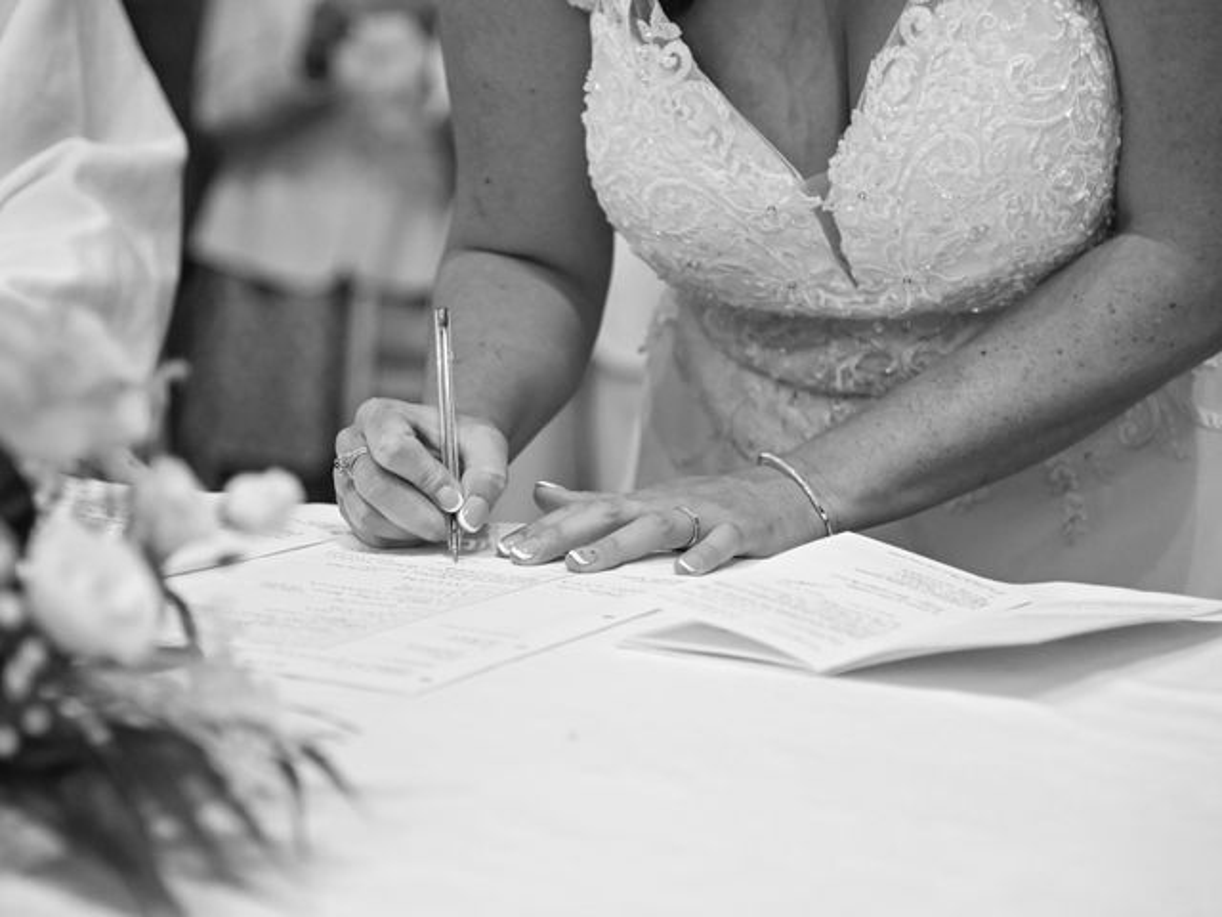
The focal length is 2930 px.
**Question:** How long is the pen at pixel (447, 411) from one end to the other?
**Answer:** 0.14 metres

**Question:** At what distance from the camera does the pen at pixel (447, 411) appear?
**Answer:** 1.64 metres

